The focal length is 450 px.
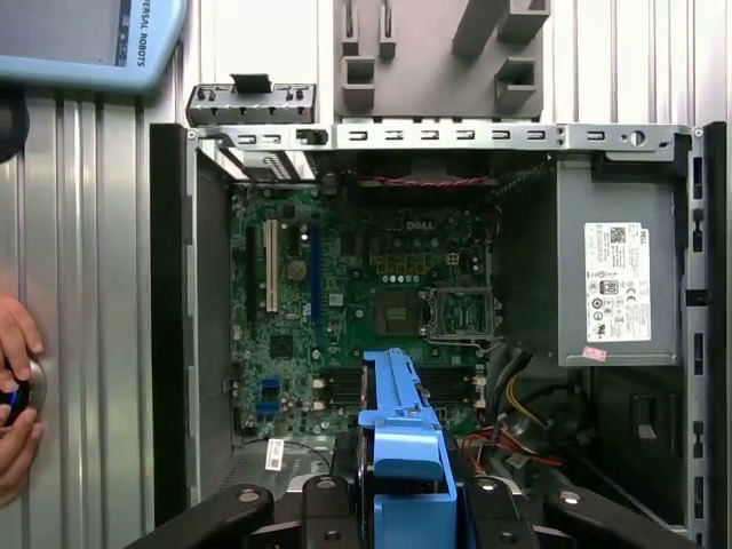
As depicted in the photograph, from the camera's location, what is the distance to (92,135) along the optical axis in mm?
444

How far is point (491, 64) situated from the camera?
446 millimetres

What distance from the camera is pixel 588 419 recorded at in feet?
1.426

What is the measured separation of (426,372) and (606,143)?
243mm

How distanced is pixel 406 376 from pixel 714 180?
24.4 centimetres

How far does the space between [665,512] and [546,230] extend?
0.721ft

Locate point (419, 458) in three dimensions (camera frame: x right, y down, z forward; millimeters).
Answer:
(13, 44, 112)

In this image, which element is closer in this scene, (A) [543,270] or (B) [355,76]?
(A) [543,270]

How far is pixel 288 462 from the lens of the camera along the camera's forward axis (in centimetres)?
41.1

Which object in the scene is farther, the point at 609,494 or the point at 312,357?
the point at 312,357

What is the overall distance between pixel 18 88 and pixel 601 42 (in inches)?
22.85

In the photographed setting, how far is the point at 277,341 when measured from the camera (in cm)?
42.7

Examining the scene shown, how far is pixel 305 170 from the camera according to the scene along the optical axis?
0.394 metres

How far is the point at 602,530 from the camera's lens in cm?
9.5

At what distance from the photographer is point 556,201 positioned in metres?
0.295

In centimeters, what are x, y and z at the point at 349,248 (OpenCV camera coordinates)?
(-1.6, -3.0, 42.8)

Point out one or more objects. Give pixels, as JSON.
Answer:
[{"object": "disk", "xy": [400, 418]}]

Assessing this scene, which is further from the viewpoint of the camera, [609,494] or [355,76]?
[355,76]
